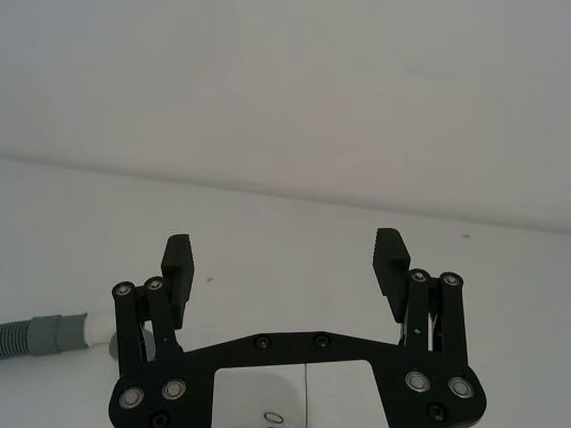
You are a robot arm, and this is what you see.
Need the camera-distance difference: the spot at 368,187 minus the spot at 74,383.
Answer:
about 17.9 centimeters
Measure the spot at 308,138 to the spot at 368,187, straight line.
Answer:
about 8.6 centimeters
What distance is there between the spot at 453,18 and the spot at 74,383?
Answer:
about 41.4 centimeters
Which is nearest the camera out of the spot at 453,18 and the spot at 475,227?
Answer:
the spot at 453,18
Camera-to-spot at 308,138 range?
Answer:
about 44.1 centimeters
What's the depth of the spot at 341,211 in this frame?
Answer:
about 46.8 centimeters
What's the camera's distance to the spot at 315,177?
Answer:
about 46.2 centimeters
